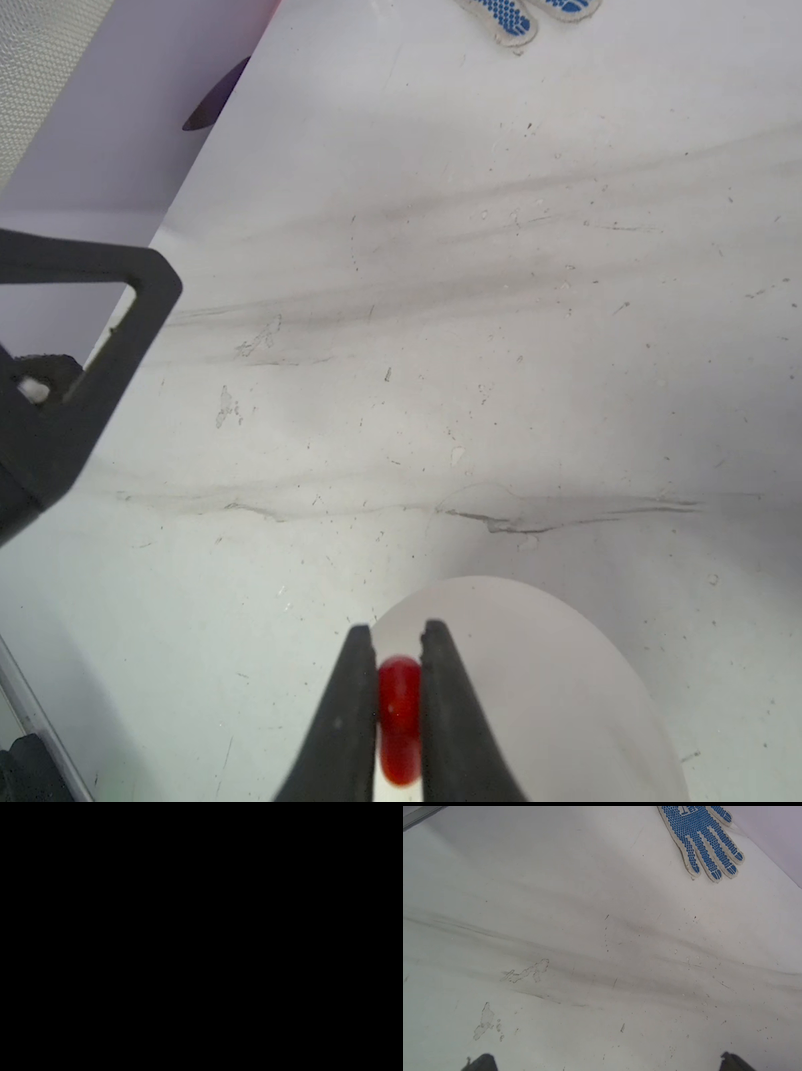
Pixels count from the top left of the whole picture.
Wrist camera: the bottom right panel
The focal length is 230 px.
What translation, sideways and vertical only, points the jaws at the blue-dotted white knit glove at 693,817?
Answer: The sideways and vertical offset from the gripper's axis to the blue-dotted white knit glove at 693,817 is 5.2 inches to the right and 3.4 inches up.
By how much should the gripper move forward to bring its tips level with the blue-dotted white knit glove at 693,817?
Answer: The approach depth from the fingertips to the blue-dotted white knit glove at 693,817 is about 13.9 inches.
